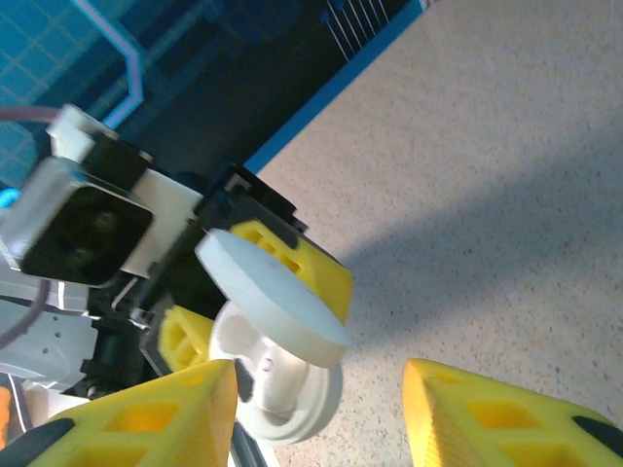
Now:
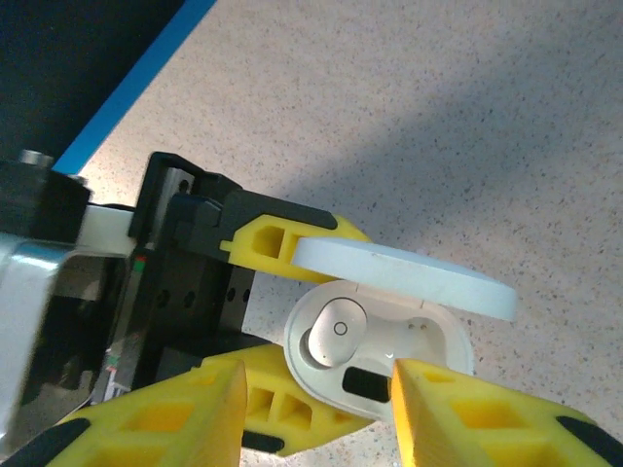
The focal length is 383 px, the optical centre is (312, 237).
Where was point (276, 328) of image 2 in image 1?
[365, 348]
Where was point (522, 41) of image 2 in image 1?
out of view
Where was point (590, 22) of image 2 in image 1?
out of view
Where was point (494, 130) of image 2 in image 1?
[601, 191]
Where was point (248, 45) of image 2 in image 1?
[374, 113]
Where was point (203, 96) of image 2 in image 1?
[331, 152]
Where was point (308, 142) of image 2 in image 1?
[415, 193]
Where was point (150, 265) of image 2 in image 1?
moved
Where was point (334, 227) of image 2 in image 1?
moved
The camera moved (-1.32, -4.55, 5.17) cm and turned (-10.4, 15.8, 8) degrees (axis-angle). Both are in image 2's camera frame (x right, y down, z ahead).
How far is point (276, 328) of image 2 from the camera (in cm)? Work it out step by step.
Same point in image 1: (365, 348)
Lens distortion: small
With the camera's turn undone = (365, 348) rotated by (10.4, -15.8, -8) degrees = (268, 274)
Parallax in y = 274 − 328 = -54 px
Pixels from centre = 274 − 237 = 37 px
Depth = (focal length × move down − pixels from centre × move ahead) / parallax = (383 × (-4.55) − 37 × 5.17) / (-54) = (-1742.65 − 191.29) / (-54) = -1933.94 / (-54) = 35.8 cm
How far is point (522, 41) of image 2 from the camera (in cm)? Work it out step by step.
Same point in image 1: out of view, so can't triangulate
Depth by eye ≈ 37.2 cm
